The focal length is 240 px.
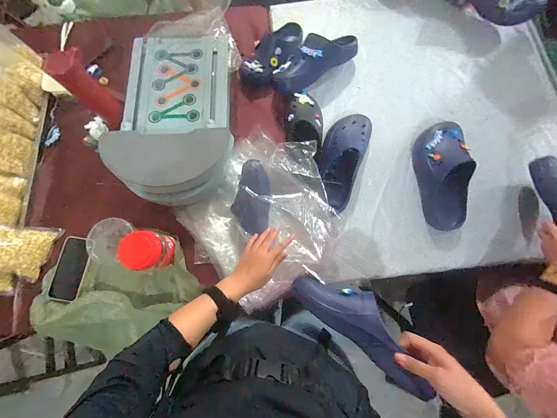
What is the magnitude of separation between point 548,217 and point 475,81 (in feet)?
1.467

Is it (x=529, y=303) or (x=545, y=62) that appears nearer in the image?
(x=529, y=303)

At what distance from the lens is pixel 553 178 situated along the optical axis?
56.7 cm

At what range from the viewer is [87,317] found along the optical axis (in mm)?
598

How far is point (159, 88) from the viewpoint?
690 millimetres

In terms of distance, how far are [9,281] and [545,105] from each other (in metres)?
1.531

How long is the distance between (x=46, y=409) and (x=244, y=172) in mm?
1779

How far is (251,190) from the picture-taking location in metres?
0.594

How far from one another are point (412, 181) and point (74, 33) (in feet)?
3.924

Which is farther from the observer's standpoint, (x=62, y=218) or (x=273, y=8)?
(x=273, y=8)

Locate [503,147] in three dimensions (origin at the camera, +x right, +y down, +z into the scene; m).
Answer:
(0.627, -0.169, 0.670)

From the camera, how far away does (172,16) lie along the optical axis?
81.6cm

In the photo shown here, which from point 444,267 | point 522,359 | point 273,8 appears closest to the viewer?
point 522,359

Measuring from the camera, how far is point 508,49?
73.2cm

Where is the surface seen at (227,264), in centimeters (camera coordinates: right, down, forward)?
(-13.0, 14.2, 61.2)

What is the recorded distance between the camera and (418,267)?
0.627 meters

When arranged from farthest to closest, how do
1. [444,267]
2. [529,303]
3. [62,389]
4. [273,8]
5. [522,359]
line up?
1. [62,389]
2. [273,8]
3. [444,267]
4. [529,303]
5. [522,359]

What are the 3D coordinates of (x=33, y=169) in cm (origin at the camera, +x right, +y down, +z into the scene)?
(-68.1, -11.0, 66.6)

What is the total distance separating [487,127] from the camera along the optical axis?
2.266 feet

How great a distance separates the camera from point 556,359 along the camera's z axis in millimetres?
436

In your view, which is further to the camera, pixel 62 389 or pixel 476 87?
pixel 62 389

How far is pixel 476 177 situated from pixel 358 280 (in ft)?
1.402

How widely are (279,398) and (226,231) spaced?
1.400 ft
